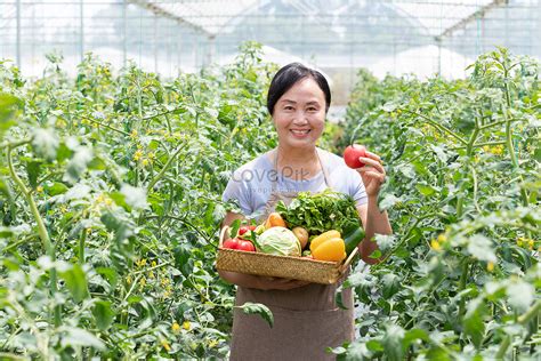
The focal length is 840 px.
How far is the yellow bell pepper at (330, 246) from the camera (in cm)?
243.9
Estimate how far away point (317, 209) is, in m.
2.67
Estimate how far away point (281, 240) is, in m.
2.49
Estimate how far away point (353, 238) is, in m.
2.60
